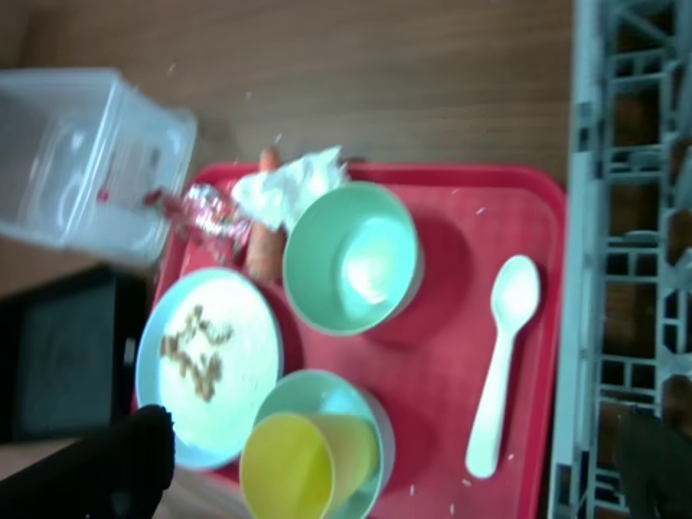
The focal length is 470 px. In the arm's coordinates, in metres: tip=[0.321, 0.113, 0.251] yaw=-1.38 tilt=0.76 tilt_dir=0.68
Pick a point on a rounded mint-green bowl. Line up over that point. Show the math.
Rounded mint-green bowl: at (351, 258)
Spot straight below the gripper: (543, 386)
Gap right in the picture ≈ -0.158 m
Gap up in the picture ≈ 0.104 m
Picture right, in the arm's axes = (cos(yaw), sin(yaw)) = (cos(-1.38), sin(-1.38)) = (0.190, -0.982)
Picture up, in the arm's axes = (-sin(yaw), cos(yaw)) = (0.982, 0.190)
Move = gap right · picture right + gap up · picture up = -0.158 · (0.190, -0.982) + 0.104 · (0.982, 0.190) = (0.072, 0.175) m
New position = tip + move = (0.321, 0.113) + (0.072, 0.175) = (0.393, 0.288) m
Distance to move = √(0.072² + 0.175²) = 0.189 m
Lined up to begin with (within 0.02 m)? 0.189 ≥ 0.02, so no
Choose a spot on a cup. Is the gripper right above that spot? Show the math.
Cup: at (309, 459)
Spot straight below the gripper: (543, 386)
Gap right in the picture ≈ -0.156 m
Gap up in the picture ≈ -0.051 m
Picture right, in the arm's axes = (cos(yaw), sin(yaw)) = (cos(-1.38), sin(-1.38)) = (0.190, -0.982)
Picture up, in the arm's axes = (-sin(yaw), cos(yaw)) = (0.982, 0.190)
Move = gap right · picture right + gap up · picture up = -0.156 · (0.190, -0.982) + (-0.051) · (0.982, 0.190) = (-0.080, 0.144) m
New position = tip + move = (0.321, 0.113) + (-0.080, 0.144) = (0.241, 0.257) m
Distance to move = √((-0.080)² + 0.144²) = 0.165 m
Lined up (within 0.02 m)? 0.165 ≥ 0.02, so no
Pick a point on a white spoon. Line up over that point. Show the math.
White spoon: at (515, 294)
Spot straight below the gripper: (543, 386)
Gap right in the picture ≈ -0.016 m
Gap up in the picture ≈ 0.063 m
Picture right, in the arm's axes = (cos(yaw), sin(yaw)) = (cos(-1.38), sin(-1.38)) = (0.190, -0.982)
Picture up, in the arm's axes = (-sin(yaw), cos(yaw)) = (0.982, 0.190)
Move = gap right · picture right + gap up · picture up = -0.016 · (0.190, -0.982) + 0.063 · (0.982, 0.190) = (0.059, 0.028) m
New position = tip + move = (0.321, 0.113) + (0.059, 0.028) = (0.380, 0.141) m
Distance to move = √(0.059² + 0.028²) = 0.065 m
Lined up to begin with (within 0.02 m)? 0.065 ≥ 0.02, so no
